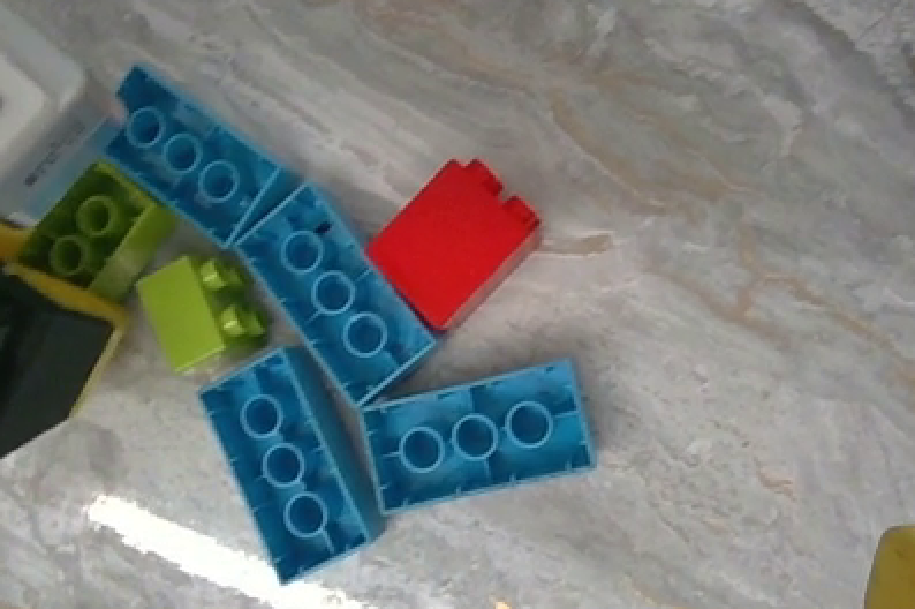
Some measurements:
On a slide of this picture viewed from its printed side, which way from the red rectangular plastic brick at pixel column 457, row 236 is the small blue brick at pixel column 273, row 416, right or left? left
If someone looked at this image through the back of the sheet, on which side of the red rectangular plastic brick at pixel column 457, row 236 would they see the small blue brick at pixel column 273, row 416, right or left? right
